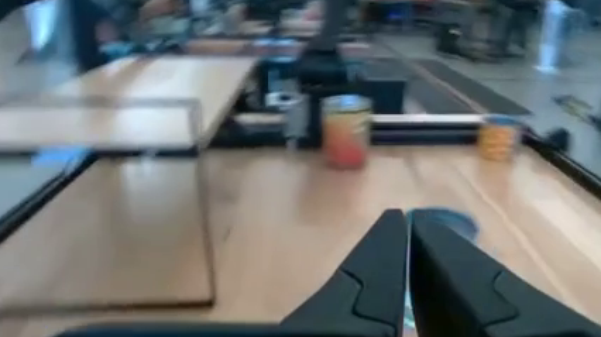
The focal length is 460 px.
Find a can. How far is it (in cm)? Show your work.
Pixel: (344, 107)
Edge pixels: (346, 95), (346, 168)
Apparent size = 168 - 95 = 73 px
Physical size ≈ 10.9 cm
Depth = focal length × physical size / apparent size = 460 × 10.9 / 73 = 68.7 cm
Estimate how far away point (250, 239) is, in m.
0.500
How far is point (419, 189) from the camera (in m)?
0.634
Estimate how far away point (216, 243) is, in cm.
49.1
